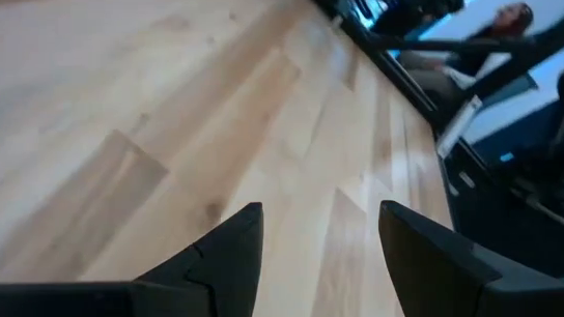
Prompt: i need the depth for the surface at (409, 311)
I need it in inches.
Response: 3.4

Prompt: Between the surface at (405, 108) and the surface at (272, 243), which is further from where the shot was taken?
Response: surface at (405, 108)

Prompt: Please tell me the depth of the surface at (195, 191) as seen from the camera. I need it in inches.
Response: 8.6

Prompt: Which is closest to the camera between the surface at (100, 206) and the surface at (339, 259)?
Response: surface at (100, 206)

Prompt: Depth of the surface at (404, 92) from the viewer, in inches?
Response: 28.2

